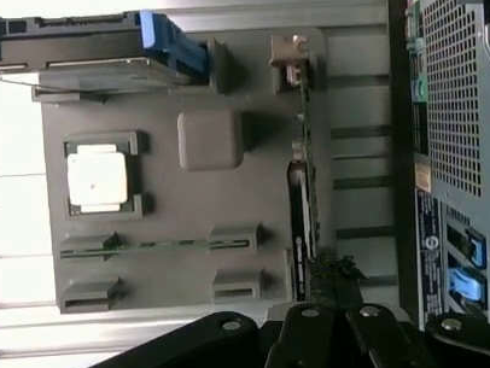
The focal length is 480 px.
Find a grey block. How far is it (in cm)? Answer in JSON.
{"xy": [210, 133], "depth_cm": 22.5}
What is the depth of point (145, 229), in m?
0.364
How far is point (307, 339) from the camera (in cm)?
9.4
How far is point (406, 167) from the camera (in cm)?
36.0
